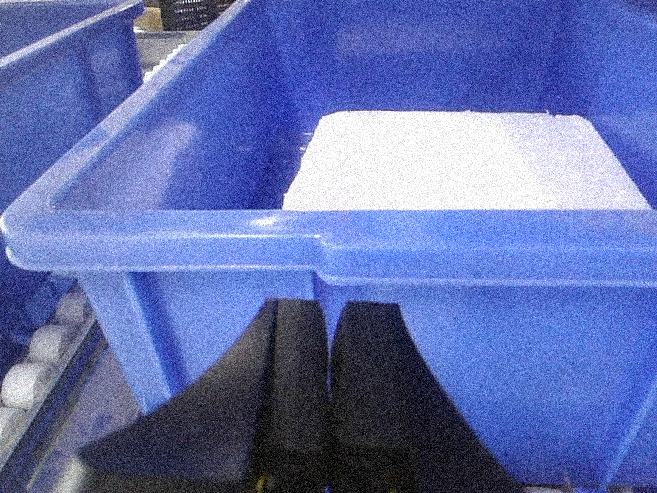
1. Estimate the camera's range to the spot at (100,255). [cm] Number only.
16.8
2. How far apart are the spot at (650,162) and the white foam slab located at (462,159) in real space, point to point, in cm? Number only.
12.9
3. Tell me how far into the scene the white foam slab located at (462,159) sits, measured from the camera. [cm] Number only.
40.1
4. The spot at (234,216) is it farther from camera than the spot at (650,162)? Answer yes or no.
no
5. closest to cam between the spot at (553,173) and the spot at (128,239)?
spot at (128,239)
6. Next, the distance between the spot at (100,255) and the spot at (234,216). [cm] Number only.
4.6
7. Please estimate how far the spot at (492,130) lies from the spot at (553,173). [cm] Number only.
8.4
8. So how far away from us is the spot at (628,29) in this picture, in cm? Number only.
39.8
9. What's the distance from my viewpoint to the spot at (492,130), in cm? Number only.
44.5
